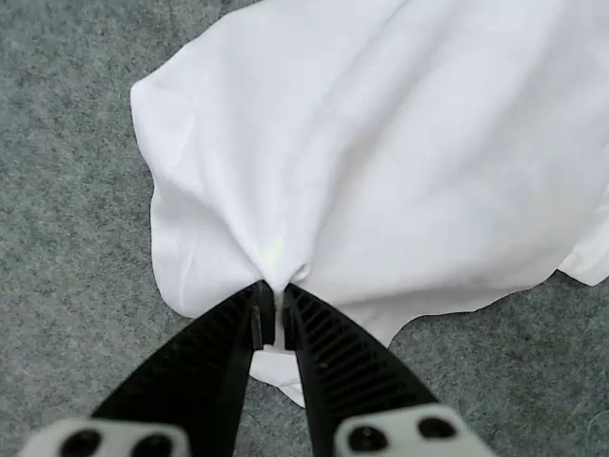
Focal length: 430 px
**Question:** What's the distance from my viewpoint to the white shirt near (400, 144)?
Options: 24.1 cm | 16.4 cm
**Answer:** 16.4 cm

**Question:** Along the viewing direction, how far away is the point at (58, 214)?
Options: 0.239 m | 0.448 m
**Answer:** 0.239 m

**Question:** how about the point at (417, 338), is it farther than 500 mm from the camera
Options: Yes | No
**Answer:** No

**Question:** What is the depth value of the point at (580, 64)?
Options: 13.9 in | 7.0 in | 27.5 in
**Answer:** 7.0 in

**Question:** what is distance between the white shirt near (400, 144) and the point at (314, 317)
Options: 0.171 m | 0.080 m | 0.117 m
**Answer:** 0.080 m

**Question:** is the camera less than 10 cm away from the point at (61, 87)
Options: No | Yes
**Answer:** No

